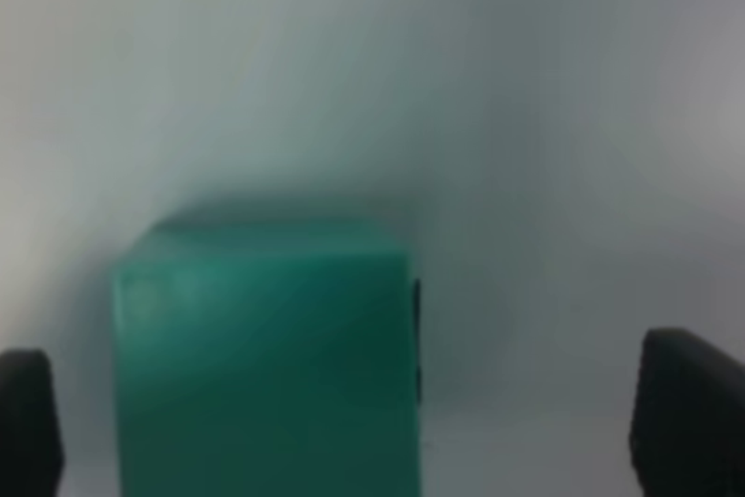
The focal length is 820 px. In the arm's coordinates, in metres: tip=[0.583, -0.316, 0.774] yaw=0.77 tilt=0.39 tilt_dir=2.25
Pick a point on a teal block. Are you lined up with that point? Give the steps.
Teal block: at (266, 366)
Where the gripper would land: (337, 385)
Error right in the image: about -0.011 m
Error up in the image: about 0.006 m
Image right, in the arm's axes = (cos(yaw), sin(yaw)) = (cos(0.77), sin(0.77)) = (0.718, 0.696)
Image up, in the arm's axes = (-sin(yaw), cos(yaw)) = (-0.696, 0.718)
Move = error right * image right + error up * image up = -0.011 * (0.718, 0.696) + 0.006 * (-0.696, 0.718) = (-0.012, -0.003) m
Goal = tip + move = (0.583, -0.316) + (-0.012, -0.003) = (0.571, -0.319) m
Distance to move = sqrt((-0.012)^2 + (-0.003)^2) = 0.012 m
Lined up (within 0.02 m)? 0.012 < 0.02, so yes
